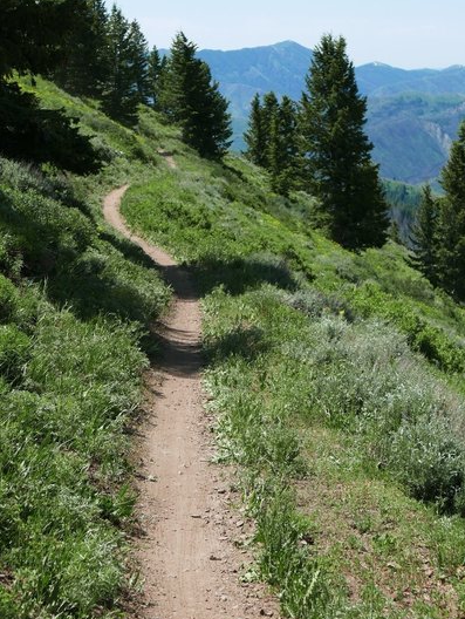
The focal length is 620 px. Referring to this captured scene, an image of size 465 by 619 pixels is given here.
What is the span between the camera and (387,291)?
82.6 ft

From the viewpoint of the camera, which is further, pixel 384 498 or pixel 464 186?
pixel 464 186

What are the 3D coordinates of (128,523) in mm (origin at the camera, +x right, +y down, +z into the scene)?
(-1033, 2118, 6114)

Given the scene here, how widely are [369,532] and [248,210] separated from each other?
27353mm

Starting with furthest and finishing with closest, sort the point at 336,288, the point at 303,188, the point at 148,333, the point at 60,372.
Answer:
the point at 303,188 → the point at 336,288 → the point at 148,333 → the point at 60,372

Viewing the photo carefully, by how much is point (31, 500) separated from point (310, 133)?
113 feet

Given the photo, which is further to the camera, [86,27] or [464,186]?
[464,186]

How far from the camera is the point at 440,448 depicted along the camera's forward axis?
747 cm

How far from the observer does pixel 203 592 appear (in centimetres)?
544

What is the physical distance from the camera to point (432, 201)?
59243 mm

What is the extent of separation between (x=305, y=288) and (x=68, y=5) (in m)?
9.16

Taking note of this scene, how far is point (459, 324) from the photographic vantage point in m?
26.3

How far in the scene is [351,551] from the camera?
19.5 feet

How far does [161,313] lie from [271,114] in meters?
58.0

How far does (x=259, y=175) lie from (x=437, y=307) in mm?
35797

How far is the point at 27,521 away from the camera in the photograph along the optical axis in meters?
4.99

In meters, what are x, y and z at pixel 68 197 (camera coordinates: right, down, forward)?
(-5.05, -3.44, 19.07)

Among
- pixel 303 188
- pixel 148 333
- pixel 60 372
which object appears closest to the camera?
pixel 60 372

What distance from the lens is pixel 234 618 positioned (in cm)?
515

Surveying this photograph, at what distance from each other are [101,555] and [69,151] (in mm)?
13518

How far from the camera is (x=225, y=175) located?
1773 inches

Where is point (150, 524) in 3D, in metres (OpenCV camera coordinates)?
(-0.84, 2.20, 6.31)
